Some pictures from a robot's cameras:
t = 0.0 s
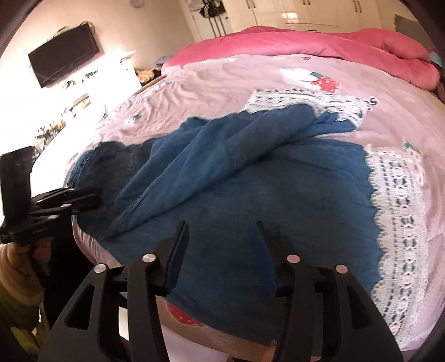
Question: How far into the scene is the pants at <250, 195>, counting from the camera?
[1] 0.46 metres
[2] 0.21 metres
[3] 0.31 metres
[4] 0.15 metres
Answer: [4] 0.15 metres

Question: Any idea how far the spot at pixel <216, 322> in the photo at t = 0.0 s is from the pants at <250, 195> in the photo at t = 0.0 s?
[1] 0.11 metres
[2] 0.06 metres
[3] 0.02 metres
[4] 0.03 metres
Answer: [1] 0.11 metres

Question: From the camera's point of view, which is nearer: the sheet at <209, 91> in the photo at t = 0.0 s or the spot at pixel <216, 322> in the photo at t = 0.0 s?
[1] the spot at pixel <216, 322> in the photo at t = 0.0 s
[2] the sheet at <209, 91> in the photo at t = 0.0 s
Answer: [1] the spot at pixel <216, 322> in the photo at t = 0.0 s

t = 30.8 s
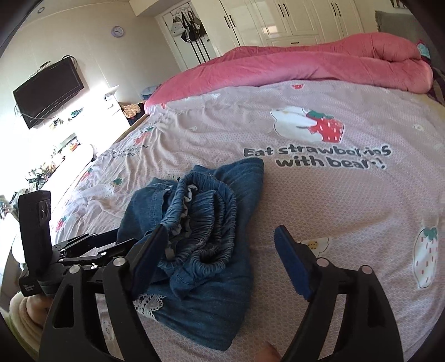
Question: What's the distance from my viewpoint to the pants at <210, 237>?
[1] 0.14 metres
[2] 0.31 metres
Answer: [1] 0.14 metres

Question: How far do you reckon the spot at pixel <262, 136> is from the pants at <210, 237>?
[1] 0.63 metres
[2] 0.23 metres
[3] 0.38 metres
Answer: [2] 0.23 metres

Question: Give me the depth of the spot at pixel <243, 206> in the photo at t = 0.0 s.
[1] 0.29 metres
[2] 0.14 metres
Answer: [2] 0.14 metres

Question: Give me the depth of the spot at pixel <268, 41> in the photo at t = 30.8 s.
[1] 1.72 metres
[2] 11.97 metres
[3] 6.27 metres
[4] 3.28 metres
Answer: [1] 1.72 metres

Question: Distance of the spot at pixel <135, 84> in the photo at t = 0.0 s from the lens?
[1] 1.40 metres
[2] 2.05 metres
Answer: [1] 1.40 metres

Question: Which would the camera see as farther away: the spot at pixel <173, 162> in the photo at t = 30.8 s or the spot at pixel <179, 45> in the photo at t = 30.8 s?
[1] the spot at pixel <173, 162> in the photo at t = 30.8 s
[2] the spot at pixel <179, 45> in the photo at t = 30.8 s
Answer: [2] the spot at pixel <179, 45> in the photo at t = 30.8 s

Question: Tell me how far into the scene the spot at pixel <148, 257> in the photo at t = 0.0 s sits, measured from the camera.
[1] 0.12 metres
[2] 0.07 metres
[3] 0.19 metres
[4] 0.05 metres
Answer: [2] 0.07 metres

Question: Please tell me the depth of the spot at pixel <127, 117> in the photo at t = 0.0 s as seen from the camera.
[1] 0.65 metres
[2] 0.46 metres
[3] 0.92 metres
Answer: [2] 0.46 metres

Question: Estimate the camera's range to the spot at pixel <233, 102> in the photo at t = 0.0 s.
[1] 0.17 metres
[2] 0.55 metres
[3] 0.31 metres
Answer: [3] 0.31 metres

